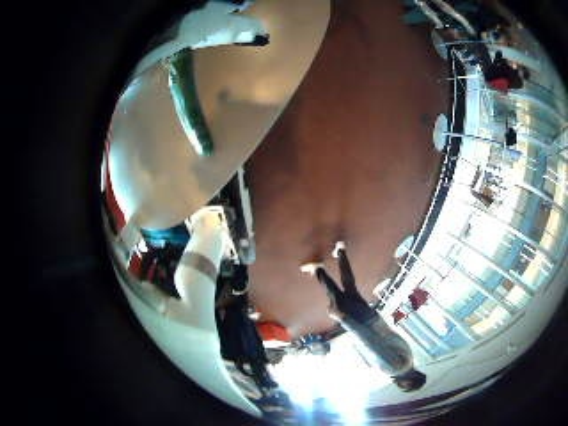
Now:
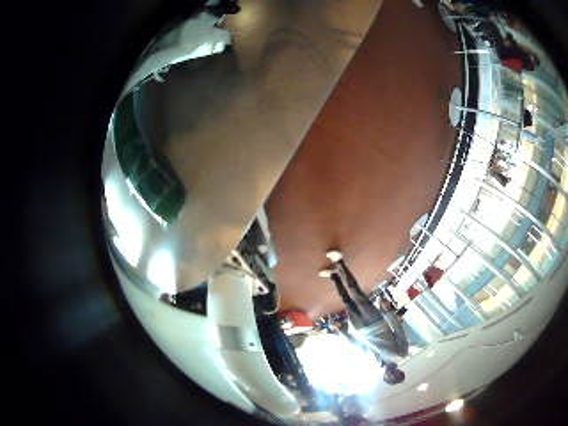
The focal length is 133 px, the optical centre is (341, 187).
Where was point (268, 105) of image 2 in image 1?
[256, 119]
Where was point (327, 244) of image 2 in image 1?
[310, 254]
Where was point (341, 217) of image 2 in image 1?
[324, 229]
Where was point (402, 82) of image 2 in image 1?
[387, 109]
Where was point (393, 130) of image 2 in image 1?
[376, 152]
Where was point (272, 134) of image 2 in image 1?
[255, 130]
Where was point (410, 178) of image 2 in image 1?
[395, 198]
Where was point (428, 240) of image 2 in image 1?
[415, 263]
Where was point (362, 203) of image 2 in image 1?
[345, 217]
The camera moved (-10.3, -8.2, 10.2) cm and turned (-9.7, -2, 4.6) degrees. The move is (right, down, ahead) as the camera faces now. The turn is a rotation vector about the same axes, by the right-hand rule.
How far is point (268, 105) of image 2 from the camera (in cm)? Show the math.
Match in image 1: (256, 119)
Lens distortion: too large to triangulate
Depth by eye ≈ 6.4 cm
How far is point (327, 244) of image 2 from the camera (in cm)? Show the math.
Match in image 1: (310, 254)
Lens distortion: too large to triangulate
Depth by eye ≈ 134.2 cm
